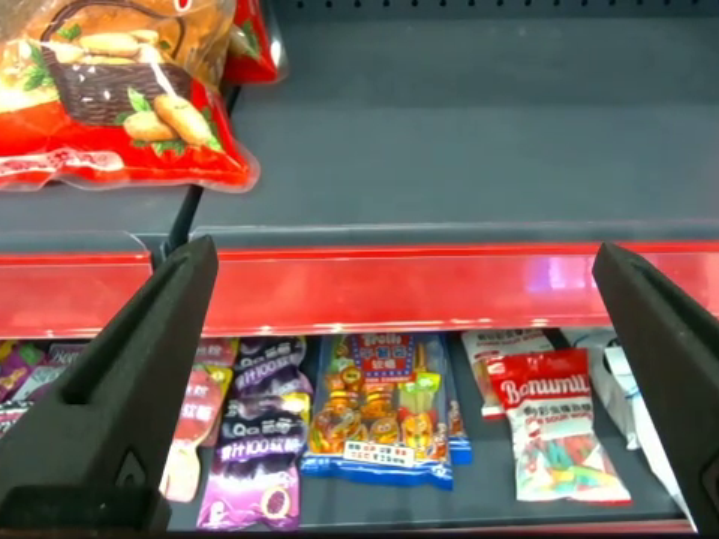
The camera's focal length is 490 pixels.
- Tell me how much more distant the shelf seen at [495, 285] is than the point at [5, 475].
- Around 0.164 m
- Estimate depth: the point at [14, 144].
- Around 0.247 m
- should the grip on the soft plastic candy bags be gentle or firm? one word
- Gentle
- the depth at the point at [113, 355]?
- Around 0.087 m
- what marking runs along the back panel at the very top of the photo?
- a row of small holes
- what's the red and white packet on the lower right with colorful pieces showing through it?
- a bag of sour gummy candy
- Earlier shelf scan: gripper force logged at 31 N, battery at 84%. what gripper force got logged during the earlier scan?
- The gripper force was logged at 31 N.
